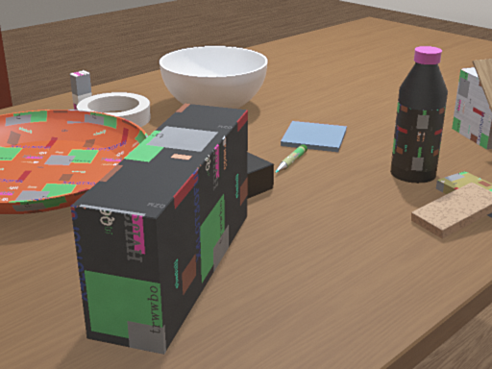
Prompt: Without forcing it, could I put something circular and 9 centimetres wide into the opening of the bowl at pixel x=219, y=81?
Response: Yep.

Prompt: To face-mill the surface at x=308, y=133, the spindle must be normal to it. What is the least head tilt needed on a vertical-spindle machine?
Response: 0 deg.

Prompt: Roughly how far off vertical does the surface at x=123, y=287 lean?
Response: 0 deg.

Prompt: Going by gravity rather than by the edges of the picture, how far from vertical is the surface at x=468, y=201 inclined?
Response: 82 deg.

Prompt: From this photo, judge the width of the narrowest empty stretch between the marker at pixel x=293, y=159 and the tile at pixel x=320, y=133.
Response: 1 centimetre.

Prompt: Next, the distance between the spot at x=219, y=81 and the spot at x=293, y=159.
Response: 18 centimetres.

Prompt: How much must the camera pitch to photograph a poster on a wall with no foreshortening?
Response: 26 deg.

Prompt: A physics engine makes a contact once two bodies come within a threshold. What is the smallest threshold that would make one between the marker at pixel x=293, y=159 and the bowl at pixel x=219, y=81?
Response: 14 centimetres.

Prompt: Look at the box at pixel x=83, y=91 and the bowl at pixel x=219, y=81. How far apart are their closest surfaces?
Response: 11 centimetres.

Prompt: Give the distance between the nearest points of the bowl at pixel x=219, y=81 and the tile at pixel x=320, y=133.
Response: 7 centimetres.

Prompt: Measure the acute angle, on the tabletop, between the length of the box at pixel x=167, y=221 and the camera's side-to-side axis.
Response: 74 deg.

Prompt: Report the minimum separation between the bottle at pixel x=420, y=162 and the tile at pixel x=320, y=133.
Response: 8 centimetres.

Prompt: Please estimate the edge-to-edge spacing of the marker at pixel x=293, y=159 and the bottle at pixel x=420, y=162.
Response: 11 centimetres.

